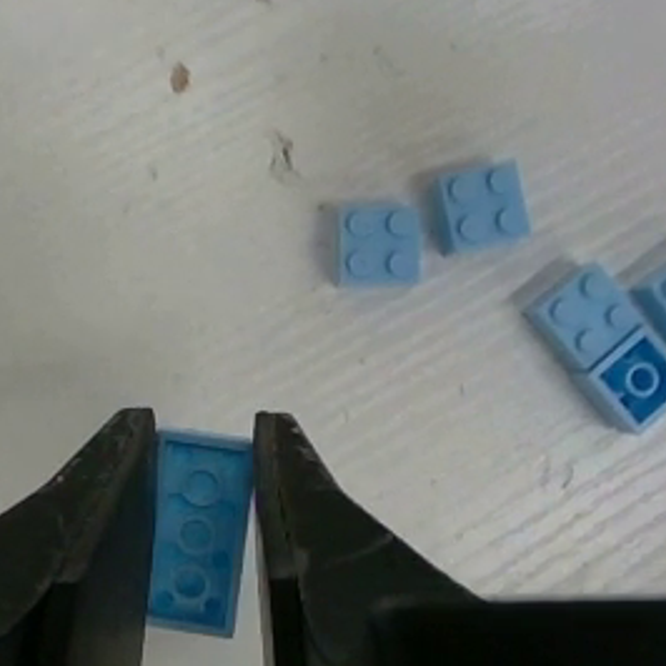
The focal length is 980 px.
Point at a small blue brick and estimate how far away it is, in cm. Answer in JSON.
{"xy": [206, 474], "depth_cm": 15.4}
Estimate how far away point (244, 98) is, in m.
0.20
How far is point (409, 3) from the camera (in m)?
0.20
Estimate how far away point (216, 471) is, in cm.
15.3
